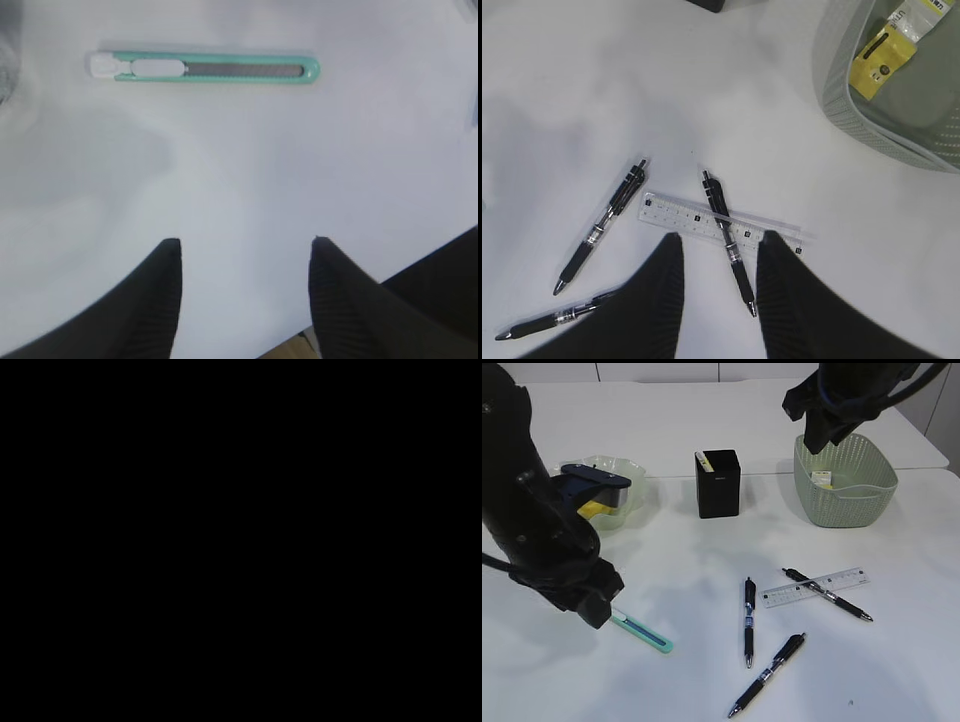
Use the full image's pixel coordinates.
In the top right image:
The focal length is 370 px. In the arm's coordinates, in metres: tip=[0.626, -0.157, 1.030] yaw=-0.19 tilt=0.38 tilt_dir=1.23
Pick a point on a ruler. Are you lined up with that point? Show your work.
Ruler: pixel (721, 226)
Going straight down, the gripper lands at: (700, 178)
Gap right in the picture ≈ 0.019 m
Gap up in the picture ≈ -0.045 m
Picture right, in the arm's axes = (cos(yaw), sin(yaw)) = (cos(-0.19), sin(-0.19)) = (0.982, -0.189)
Picture up, in the arm's axes = (-sin(yaw), cos(yaw)) = (0.189, 0.982)
Move = gap right × picture right + gap up × picture up = 0.019 × (0.982, -0.189) + (-0.045) × (0.189, 0.982) = (0.010, -0.048) m
Goal = tip + move = (0.626, -0.157) + (0.010, -0.048) = (0.636, -0.205) m
Length of the move = √(0.010² + (-0.048)²) = 0.049 m
Lined up (within 0.02 m)? 0.049 ≥ 0.02, so no
